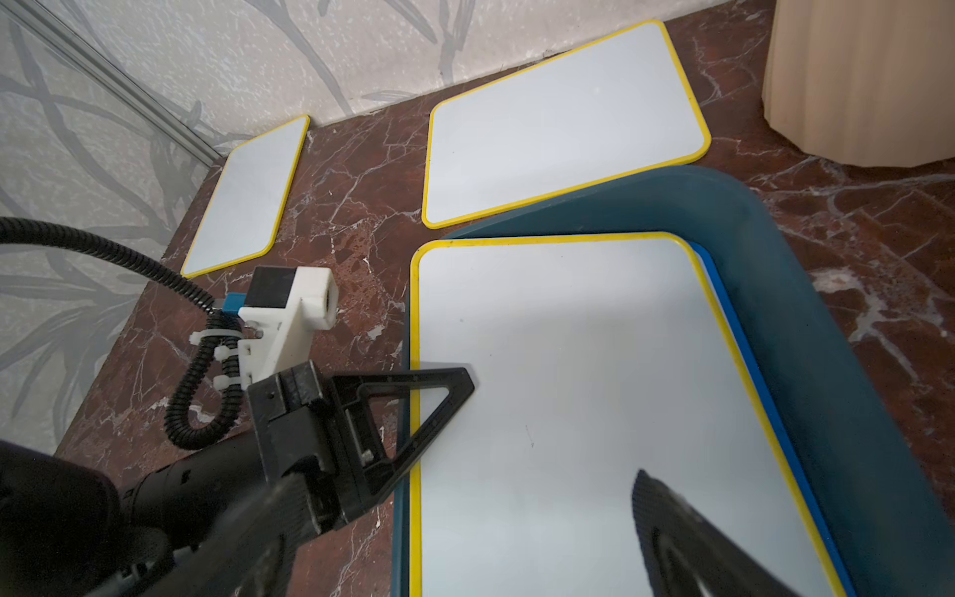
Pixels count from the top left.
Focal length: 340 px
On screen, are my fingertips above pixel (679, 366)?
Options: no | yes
no
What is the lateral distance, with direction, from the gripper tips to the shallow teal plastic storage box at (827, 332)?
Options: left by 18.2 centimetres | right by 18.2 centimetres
right by 18.2 centimetres
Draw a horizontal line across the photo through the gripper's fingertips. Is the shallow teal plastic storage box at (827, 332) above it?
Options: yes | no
yes
